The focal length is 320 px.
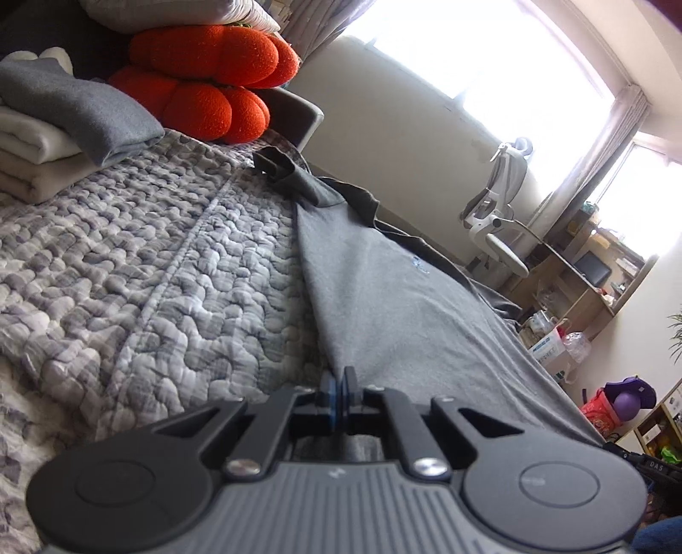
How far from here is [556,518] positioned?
0.131 feet

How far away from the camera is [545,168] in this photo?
2065 mm

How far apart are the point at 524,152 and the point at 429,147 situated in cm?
78.2

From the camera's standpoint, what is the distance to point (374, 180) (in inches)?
88.13

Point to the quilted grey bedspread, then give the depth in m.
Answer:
[149,256], 0.225 m

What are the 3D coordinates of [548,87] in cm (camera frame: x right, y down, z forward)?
(172.8, -173.9, 171.7)

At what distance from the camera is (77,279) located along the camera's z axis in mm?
168

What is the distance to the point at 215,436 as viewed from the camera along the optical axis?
0.07m

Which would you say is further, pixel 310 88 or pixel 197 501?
pixel 310 88

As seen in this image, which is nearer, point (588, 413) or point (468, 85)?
point (588, 413)

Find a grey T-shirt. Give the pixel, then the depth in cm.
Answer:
[405,298], 36.3 cm

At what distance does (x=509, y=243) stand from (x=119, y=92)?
2628 millimetres

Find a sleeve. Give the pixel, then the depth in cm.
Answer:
[277, 168], 41.2 cm

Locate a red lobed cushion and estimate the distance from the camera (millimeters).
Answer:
(205,81), 442 millimeters

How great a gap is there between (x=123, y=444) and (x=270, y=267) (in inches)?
8.92

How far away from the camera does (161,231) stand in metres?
0.26

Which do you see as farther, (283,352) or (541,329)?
(541,329)

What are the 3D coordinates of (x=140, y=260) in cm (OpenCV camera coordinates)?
(-15.5, -3.1, 21.6)

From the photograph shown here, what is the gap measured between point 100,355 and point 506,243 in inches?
105.23

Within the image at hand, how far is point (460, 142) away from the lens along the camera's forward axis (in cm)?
205.0

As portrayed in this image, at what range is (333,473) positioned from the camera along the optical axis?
0.205 feet

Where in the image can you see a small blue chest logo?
(420, 266)
